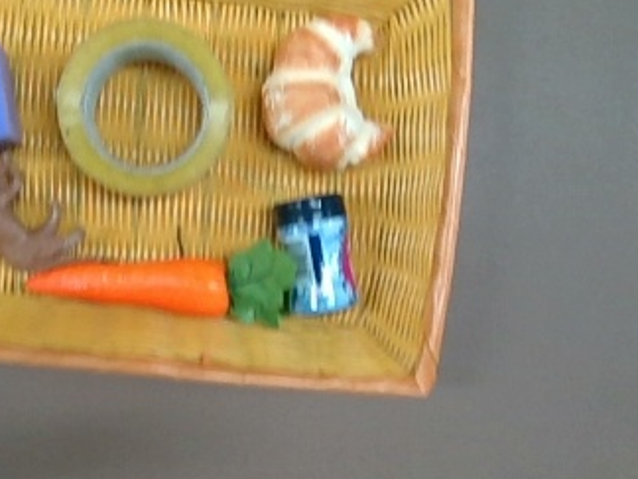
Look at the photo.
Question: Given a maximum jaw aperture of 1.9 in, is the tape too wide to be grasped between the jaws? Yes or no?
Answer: yes

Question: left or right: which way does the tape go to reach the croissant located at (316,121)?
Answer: right

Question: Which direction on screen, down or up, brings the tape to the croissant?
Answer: down

